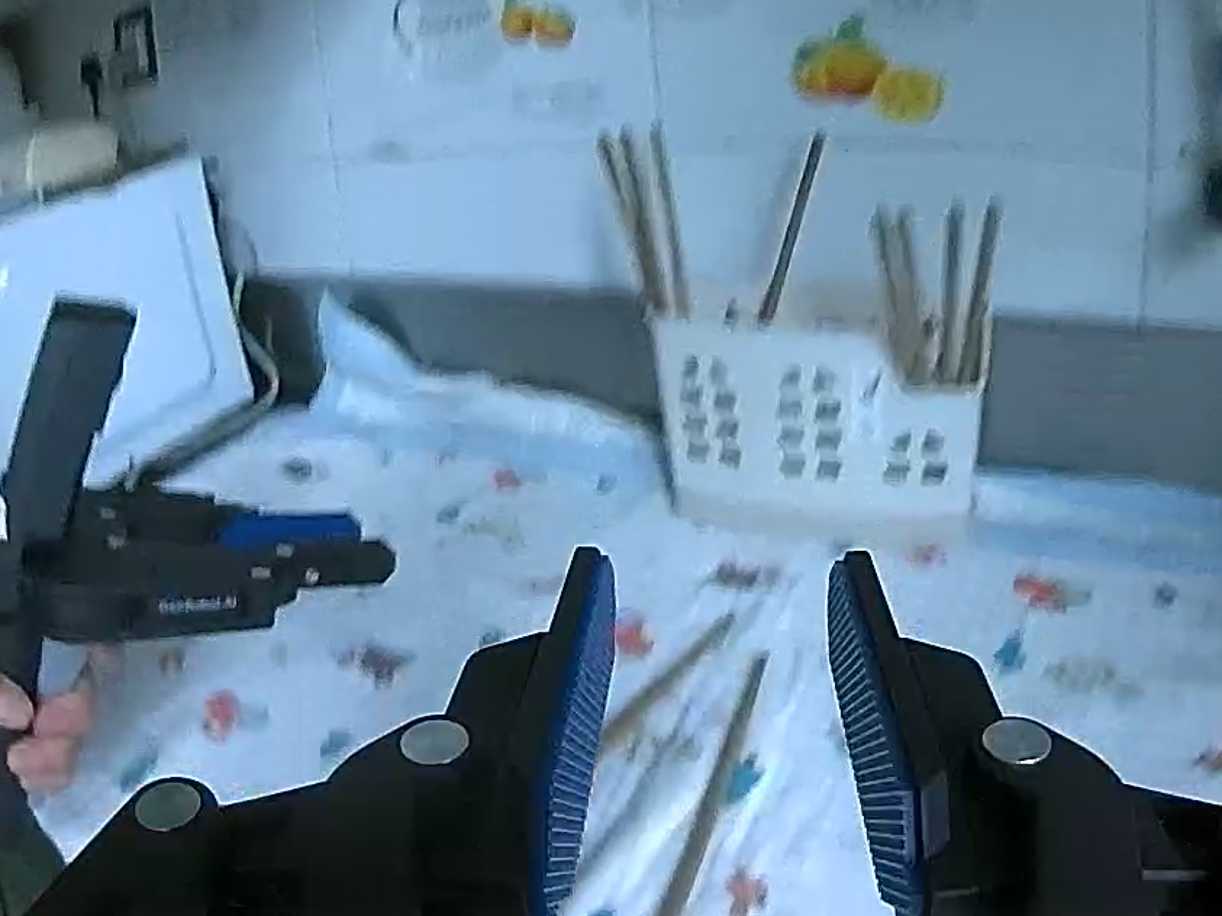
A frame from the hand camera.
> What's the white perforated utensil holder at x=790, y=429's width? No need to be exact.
approx. 19 centimetres
